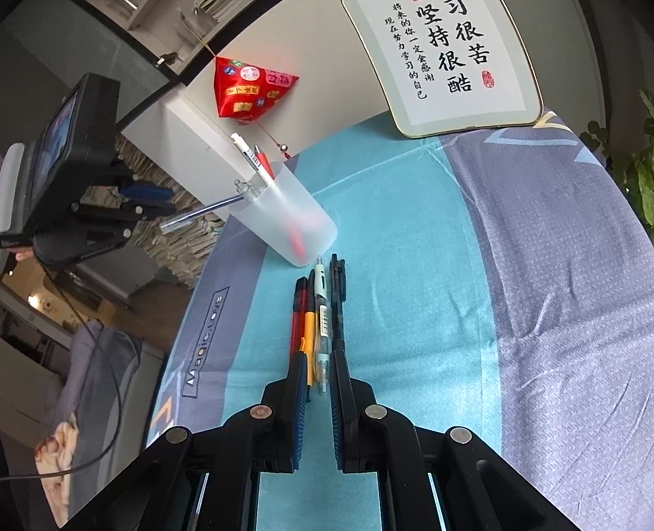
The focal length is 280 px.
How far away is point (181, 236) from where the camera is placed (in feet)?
4.220

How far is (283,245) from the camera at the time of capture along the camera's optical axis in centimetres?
27.8

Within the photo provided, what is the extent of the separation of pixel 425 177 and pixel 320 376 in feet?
0.718

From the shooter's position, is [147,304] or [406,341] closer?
[406,341]

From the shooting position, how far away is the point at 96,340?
4.090 ft

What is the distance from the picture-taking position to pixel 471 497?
0.039 m

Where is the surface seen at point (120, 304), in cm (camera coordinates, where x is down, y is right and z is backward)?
(48.6, -290.3, -306.0)

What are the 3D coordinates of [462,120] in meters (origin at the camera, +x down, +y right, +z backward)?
(-0.173, 0.160, -0.265)

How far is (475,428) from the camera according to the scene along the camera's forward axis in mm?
121

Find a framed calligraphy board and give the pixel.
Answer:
(448, 57)

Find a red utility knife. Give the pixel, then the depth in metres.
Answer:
[297,326], 0.245 metres

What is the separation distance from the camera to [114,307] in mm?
3251

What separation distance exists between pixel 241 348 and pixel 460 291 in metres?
0.228

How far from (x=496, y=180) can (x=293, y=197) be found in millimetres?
192

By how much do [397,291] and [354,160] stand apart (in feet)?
0.774

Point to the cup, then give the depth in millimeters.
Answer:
(298, 221), 264 millimeters

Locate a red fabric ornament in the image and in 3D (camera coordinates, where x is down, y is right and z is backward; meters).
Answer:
[251,91], at (-0.389, -0.163, -0.508)

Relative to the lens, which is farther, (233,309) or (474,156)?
(233,309)

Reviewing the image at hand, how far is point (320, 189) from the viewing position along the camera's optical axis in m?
0.377

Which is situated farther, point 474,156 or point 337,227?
point 337,227

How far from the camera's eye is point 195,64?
21.60 inches
